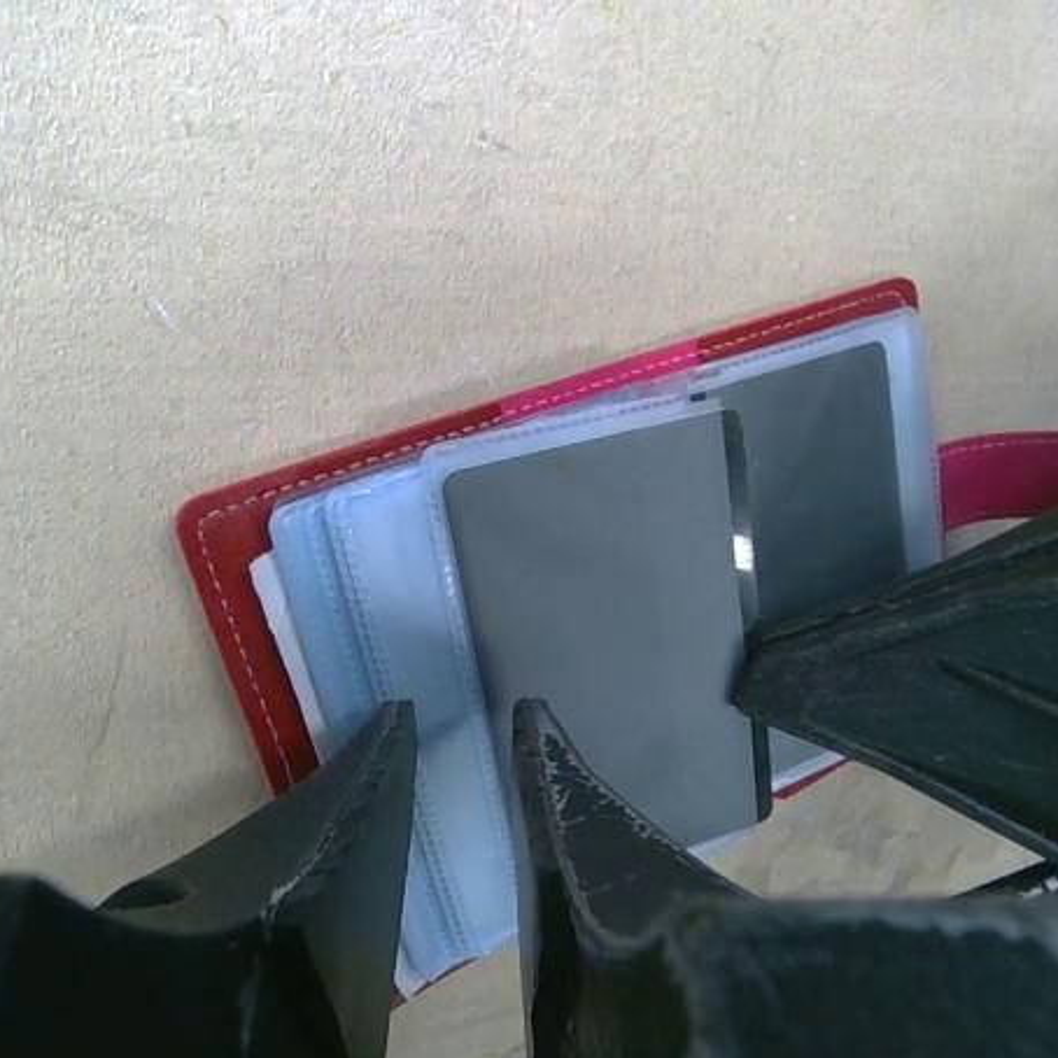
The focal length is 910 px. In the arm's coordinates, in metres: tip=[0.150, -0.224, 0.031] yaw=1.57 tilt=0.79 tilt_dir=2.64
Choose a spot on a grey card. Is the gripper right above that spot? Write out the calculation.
Grey card: at (590, 546)
Going straight down, the gripper lands at: (445, 707)
Offset right in the picture: about 0.027 m
Offset up in the picture: about 0.027 m
Picture right, in the arm's axes = (cos(yaw), sin(yaw)) = (cos(1.57), sin(1.57)) = (0.001, 1.000)
Picture up, in the arm's axes = (-sin(yaw), cos(yaw)) = (-1.000, 0.001)
Move = offset right * picture right + offset up * picture up = 0.027 * (0.001, 1.000) + 0.027 * (-1.000, 0.001) = (-0.027, 0.027) m
Goal = tip + move = (0.150, -0.224) + (-0.027, 0.027) = (0.123, -0.197) m
Length of the move = sqrt((-0.027)^2 + 0.027^2) = 0.038 m
Lined up (within 0.02 m)? 0.038 >= 0.02, so no
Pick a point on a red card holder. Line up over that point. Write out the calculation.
Red card holder: at (996, 476)
Going straight down, the gripper lands at: (445, 707)
Offset right in the picture: about 0.141 m
Offset up in the picture: about 0.036 m
Picture right, in the arm's axes = (cos(yaw), sin(yaw)) = (cos(1.57), sin(1.57)) = (0.001, 1.000)
Picture up, in the arm's axes = (-sin(yaw), cos(yaw)) = (-1.000, 0.001)
Move = offset right * picture right + offset up * picture up = 0.141 * (0.001, 1.000) + 0.036 * (-1.000, 0.001) = (-0.036, 0.141) m
Goal = tip + move = (0.150, -0.224) + (-0.036, 0.141) = (0.114, -0.083) m
Length of the move = sqrt((-0.036)^2 + 0.141^2) = 0.146 m
Lined up already (within 0.02 m)? 0.146 >= 0.02, so no
